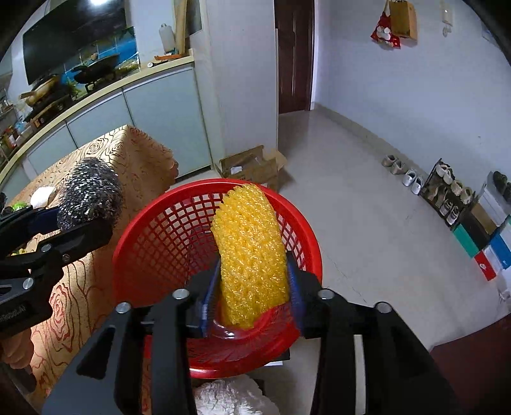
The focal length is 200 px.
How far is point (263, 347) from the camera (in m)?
0.119
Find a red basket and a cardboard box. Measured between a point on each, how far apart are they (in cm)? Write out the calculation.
Red basket: at (167, 244), depth ~ 23.8 cm
Cardboard box: at (256, 164), depth ~ 95.5 cm
Difference in the image plane ~ 29.5 cm
Depth difference = 95.5 - 23.8 = 71.7 cm
Distance = sqrt(difference in the image plane**2 + depth difference**2) = sqrt(29.5**2 + 71.7**2) = 77.5 cm
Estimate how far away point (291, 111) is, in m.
1.966
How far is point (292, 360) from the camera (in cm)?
57.8
